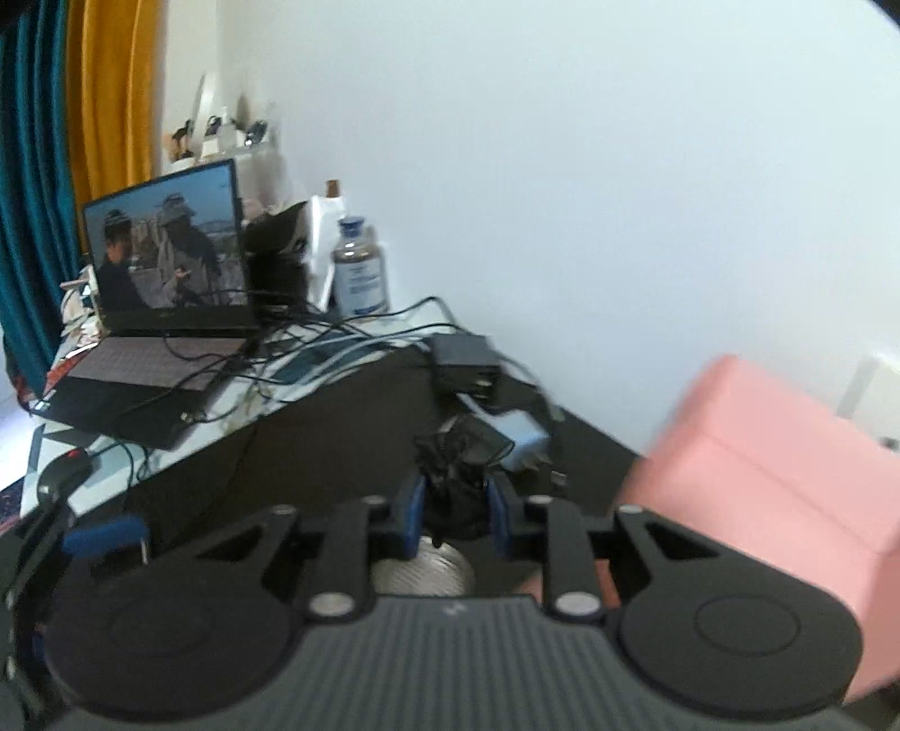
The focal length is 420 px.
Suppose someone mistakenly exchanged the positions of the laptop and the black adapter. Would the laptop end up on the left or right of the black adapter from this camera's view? right
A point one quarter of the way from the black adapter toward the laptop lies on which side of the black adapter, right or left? left
